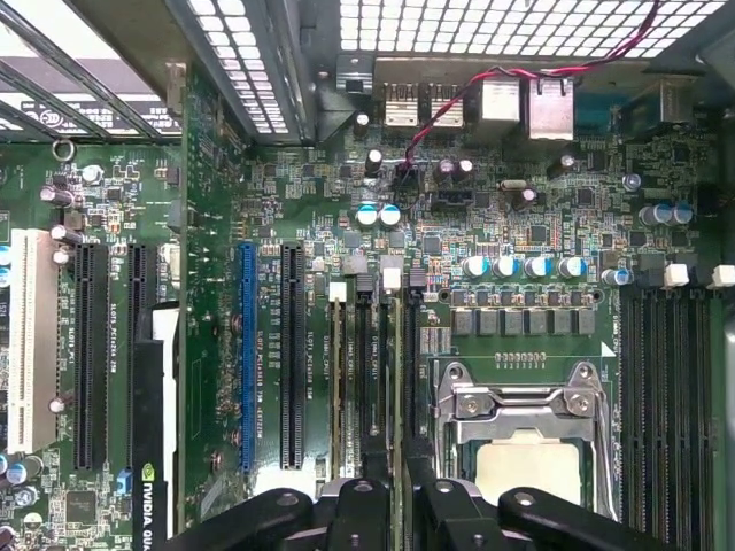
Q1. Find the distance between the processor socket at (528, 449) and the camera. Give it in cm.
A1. approximately 18.4 centimeters

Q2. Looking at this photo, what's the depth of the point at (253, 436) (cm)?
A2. approximately 18.6 centimeters

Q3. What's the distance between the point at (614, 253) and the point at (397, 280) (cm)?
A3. approximately 9.7 centimeters

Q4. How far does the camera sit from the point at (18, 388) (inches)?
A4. approximately 6.7 inches

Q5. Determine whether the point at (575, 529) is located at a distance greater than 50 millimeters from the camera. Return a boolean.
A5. true

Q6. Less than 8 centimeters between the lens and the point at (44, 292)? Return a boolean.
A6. false

